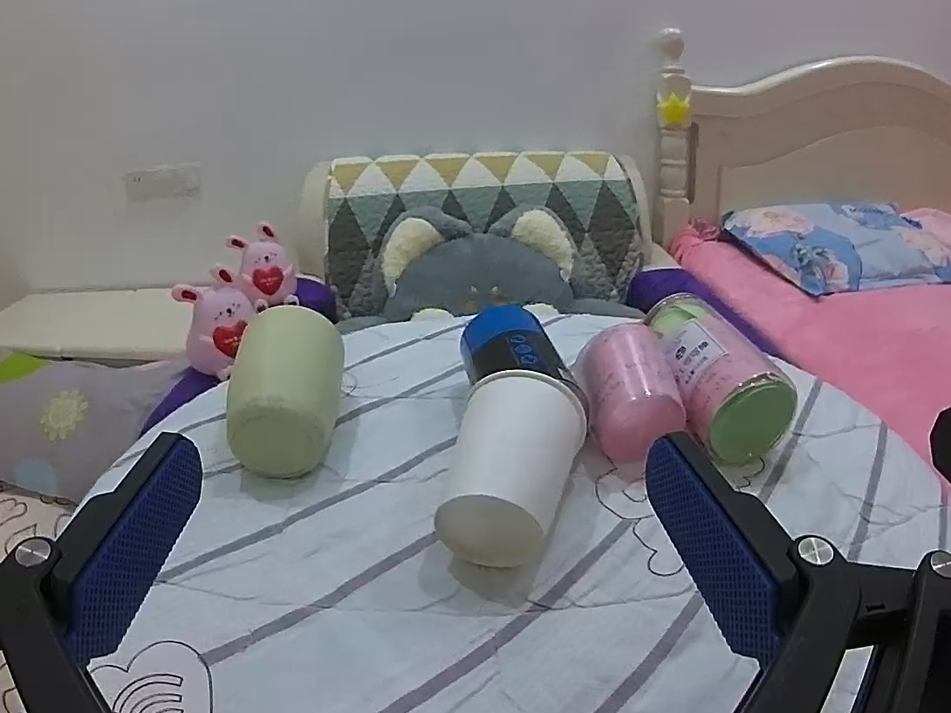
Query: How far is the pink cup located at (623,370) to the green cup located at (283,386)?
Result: 20.2cm
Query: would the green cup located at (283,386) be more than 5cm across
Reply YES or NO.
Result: YES
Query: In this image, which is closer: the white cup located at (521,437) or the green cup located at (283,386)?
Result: the white cup
